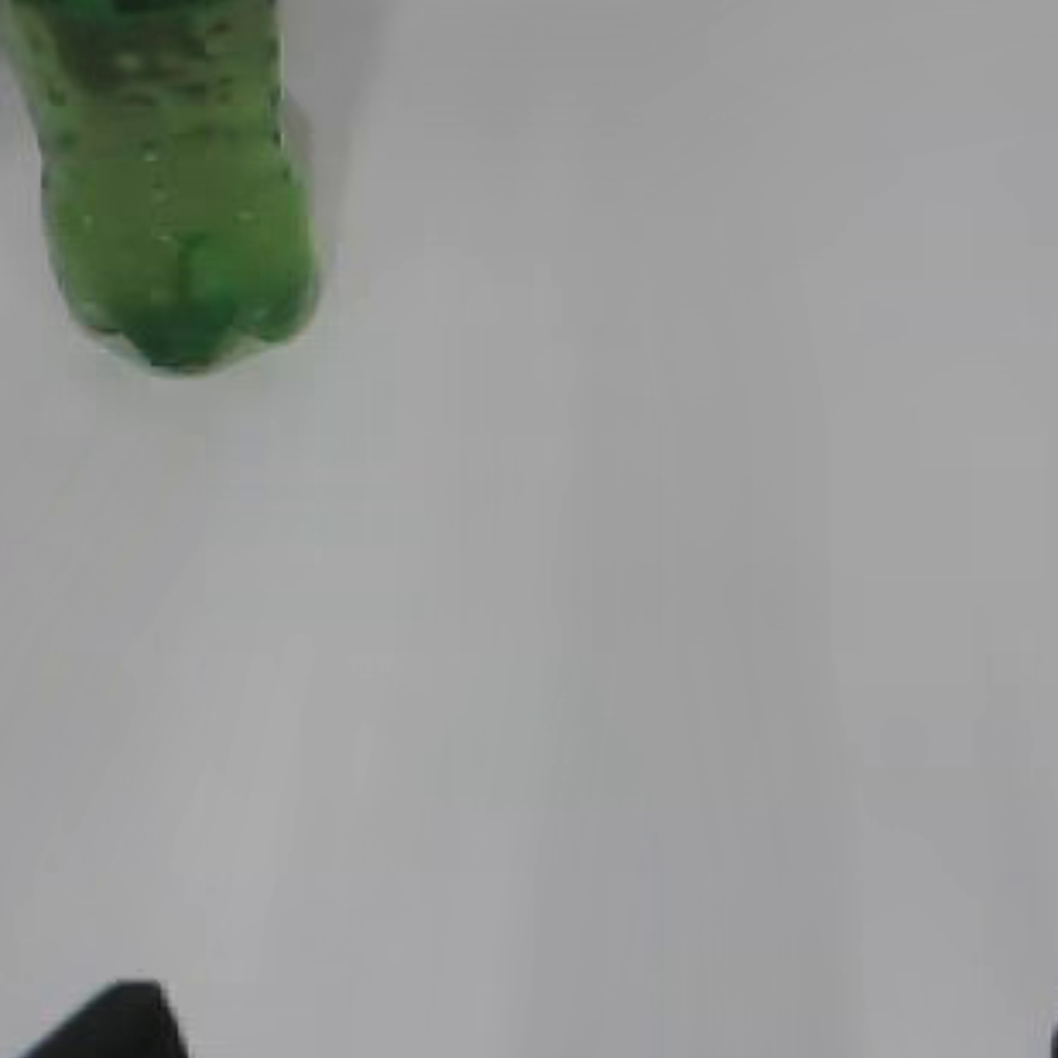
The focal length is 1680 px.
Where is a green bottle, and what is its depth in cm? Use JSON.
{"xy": [176, 200], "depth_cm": 30.6}
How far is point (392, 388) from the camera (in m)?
0.350
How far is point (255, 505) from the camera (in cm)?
33.0
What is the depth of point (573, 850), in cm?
29.1
